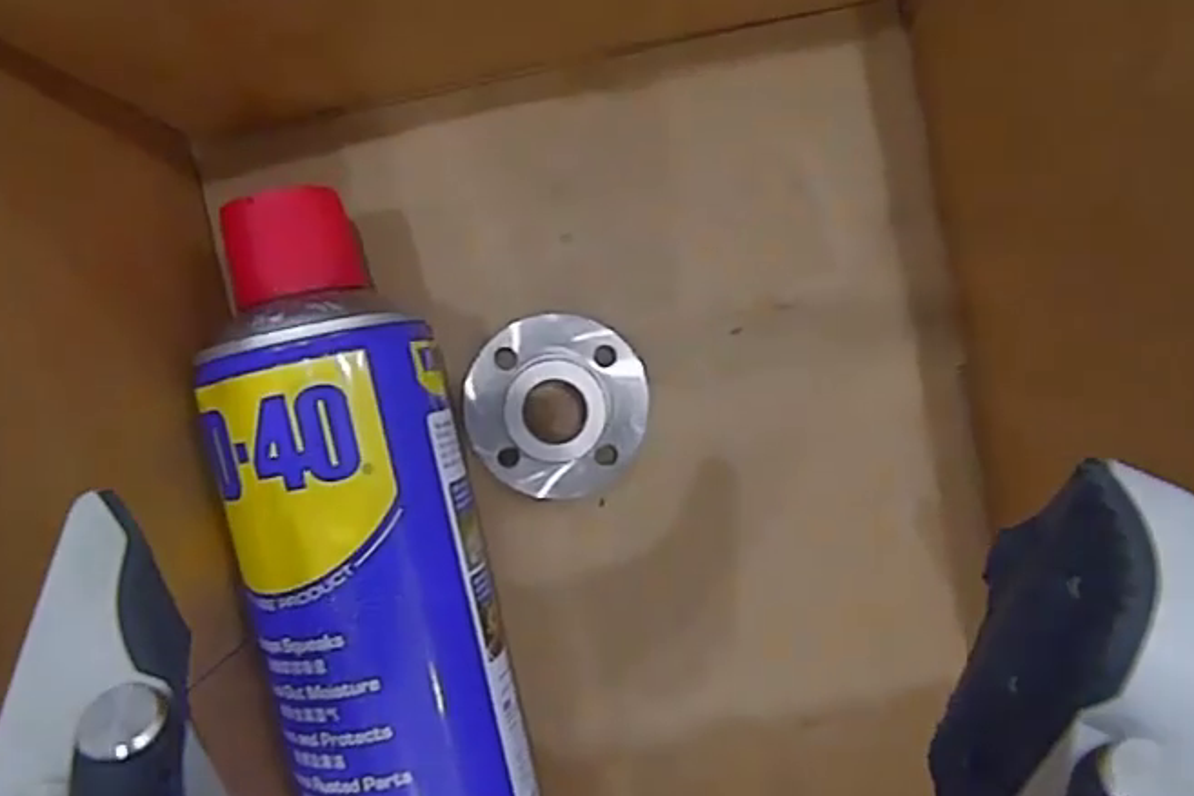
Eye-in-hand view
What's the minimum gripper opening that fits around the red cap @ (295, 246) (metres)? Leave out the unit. 0.03
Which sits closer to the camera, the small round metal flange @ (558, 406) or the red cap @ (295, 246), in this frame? red cap
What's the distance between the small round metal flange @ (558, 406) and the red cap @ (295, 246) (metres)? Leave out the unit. 0.09
